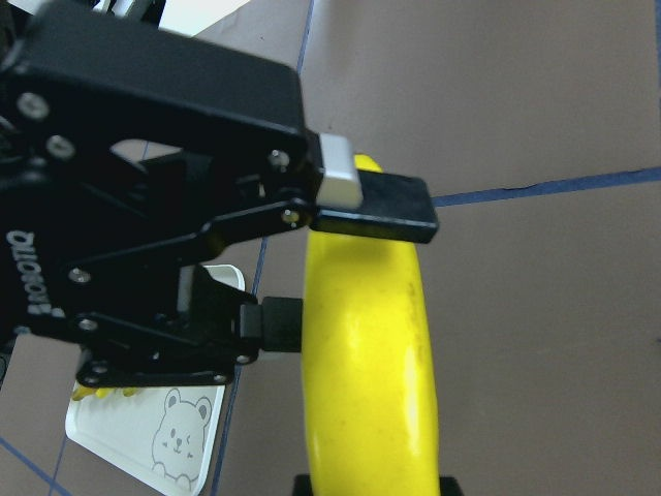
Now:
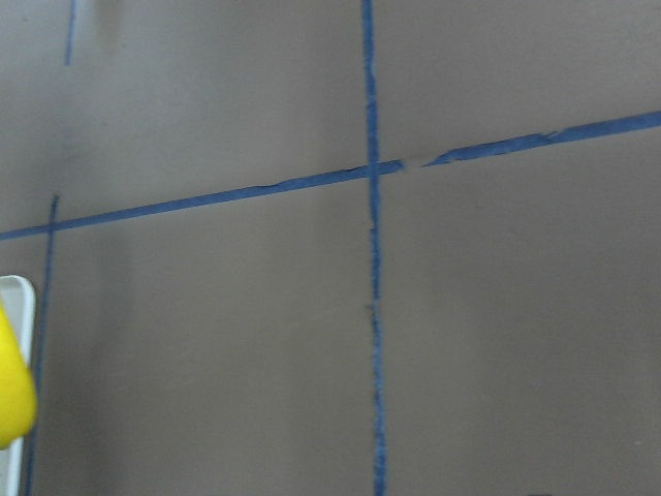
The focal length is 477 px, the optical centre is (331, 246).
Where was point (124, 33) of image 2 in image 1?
[358, 41]
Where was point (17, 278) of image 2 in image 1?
[232, 268]
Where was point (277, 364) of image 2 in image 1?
[517, 394]
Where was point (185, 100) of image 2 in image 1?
[420, 101]
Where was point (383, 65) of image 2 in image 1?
out of view
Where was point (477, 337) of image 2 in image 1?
out of view
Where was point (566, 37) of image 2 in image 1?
out of view
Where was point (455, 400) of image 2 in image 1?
out of view
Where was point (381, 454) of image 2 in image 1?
out of view
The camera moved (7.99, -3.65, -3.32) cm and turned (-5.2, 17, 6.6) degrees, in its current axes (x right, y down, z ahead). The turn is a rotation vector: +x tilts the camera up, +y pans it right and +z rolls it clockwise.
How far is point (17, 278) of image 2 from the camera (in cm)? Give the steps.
In image 1: (232, 268)
Lens distortion: small
Corrected for the turn = (232, 268) rotated by (5.2, -17, -6.6) degrees = (71, 246)
Parallax in x = 71 − 17 = 54 px
Pixels from centre = 71 − 331 = -260 px
Depth = (focal length × move right − pixels from centre × move ahead) ÷ parallax = (477 × 7.99 − (-260) × (-3.32)) ÷ 54 = (3811.23 − 863.2) ÷ 54 = 2948.03 ÷ 54 = 54.6 cm
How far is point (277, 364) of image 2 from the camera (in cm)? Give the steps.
In image 1: (517, 394)
Lens distortion: small
Corrected for the turn = (517, 394) rotated by (5.2, -17, -6.6) degrees = (377, 327)
Parallax in x = 377 − 277 = 100 px
Pixels from centre = 377 − 331 = 46 px
Depth = (focal length × move right − pixels from centre × move ahead) ÷ parallax = (477 × 7.99 − 46 × (-3.32)) ÷ 100 = (3811.23 − (-152.72)) ÷ 100 = 3963.95 ÷ 100 = 39.6 cm
